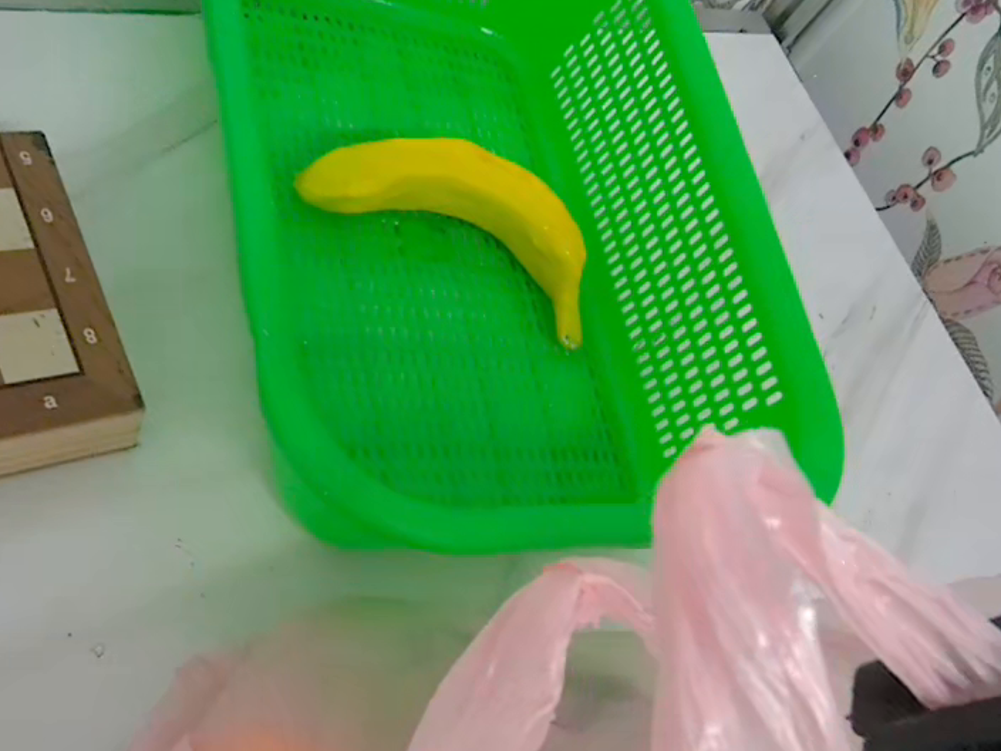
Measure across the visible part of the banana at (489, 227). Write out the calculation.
Actual size ≈ 13.3 cm
Edges: (348, 148), (582, 279)
Apparent size = √((582 - 348)² + (279 - 148)²) = 268 px
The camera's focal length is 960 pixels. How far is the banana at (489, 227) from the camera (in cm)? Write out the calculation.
Distance = focal length · actual size / apparent size = 960 · 13.3 / 268 = 47.6 cm
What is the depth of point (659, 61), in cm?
49.9
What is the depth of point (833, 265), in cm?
65.1
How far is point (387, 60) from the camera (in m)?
0.526
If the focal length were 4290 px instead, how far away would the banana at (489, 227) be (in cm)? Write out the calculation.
Distance = focal length · actual size / apparent size = 4290 · 13.3 / 268 = 212.9 cm
